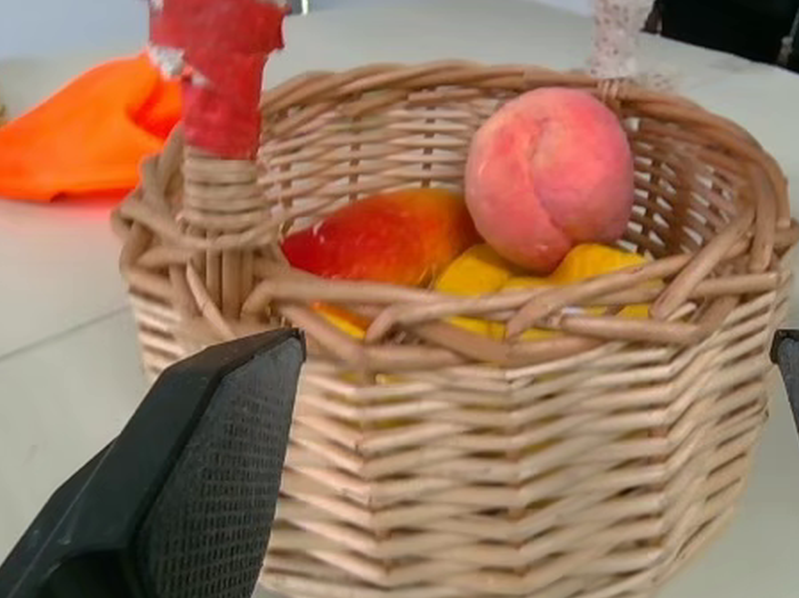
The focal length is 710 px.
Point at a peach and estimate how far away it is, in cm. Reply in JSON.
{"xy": [550, 169], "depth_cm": 24.6}
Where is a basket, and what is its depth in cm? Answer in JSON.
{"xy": [483, 484], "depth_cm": 15.6}
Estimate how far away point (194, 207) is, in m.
0.140
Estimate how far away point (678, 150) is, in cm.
25.6
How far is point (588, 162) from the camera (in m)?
0.248
